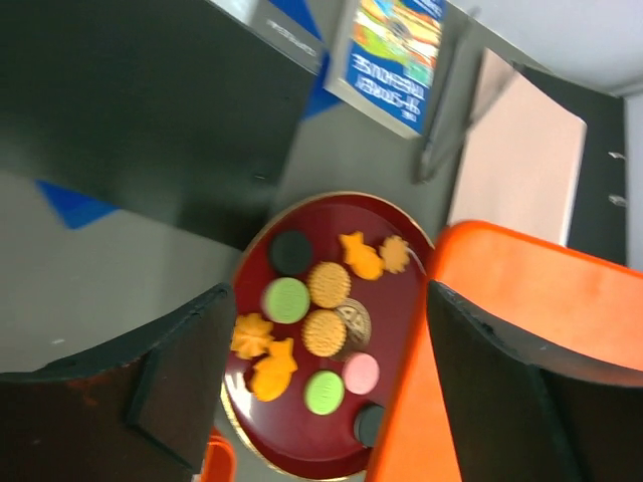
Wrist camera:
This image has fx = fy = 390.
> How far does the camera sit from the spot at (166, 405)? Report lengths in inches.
3.5
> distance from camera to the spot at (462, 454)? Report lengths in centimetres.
10.8
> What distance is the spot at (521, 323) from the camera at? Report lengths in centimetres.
21.2
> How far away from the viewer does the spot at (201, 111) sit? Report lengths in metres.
0.350
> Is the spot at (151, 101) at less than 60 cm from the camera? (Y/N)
Y
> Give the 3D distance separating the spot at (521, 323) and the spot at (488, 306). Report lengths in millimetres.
22
